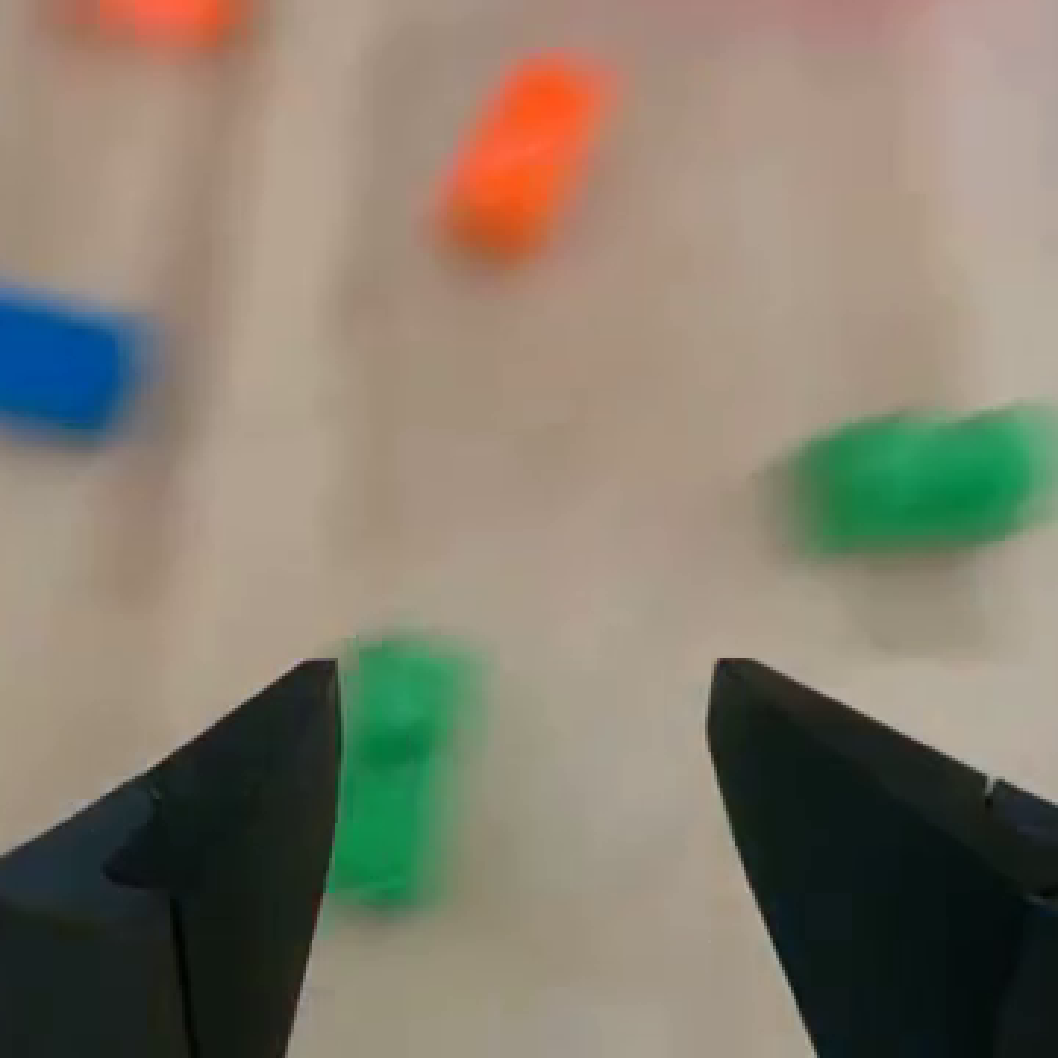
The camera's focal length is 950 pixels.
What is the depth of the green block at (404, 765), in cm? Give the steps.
True size ≈ 6.3 cm
Opposite edges: (396, 910), (413, 634)
Size in pixels = √((413 - 396)² + (910 - 634)²) = 277 px
Distance = focal length · true size / size in pixels = 950 · 6.3 / 277 = 21.6 cm
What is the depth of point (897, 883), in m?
0.07
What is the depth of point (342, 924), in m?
0.23
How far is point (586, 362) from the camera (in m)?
0.29
